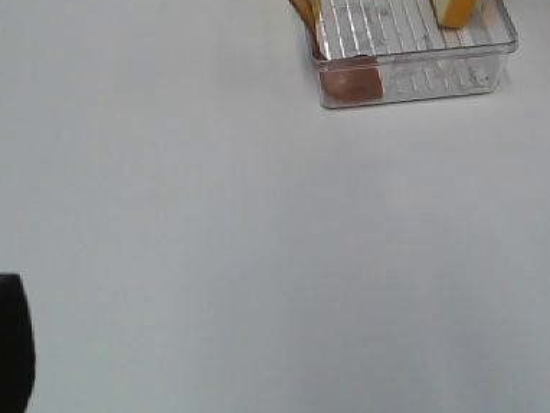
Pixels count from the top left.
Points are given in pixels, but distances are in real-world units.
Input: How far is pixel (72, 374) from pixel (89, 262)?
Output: 6.5 centimetres
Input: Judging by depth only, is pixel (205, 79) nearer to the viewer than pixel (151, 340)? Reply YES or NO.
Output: NO
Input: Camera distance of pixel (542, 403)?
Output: 35.8 centimetres
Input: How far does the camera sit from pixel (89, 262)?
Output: 41.8 centimetres
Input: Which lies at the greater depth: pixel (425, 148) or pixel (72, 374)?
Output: pixel (425, 148)
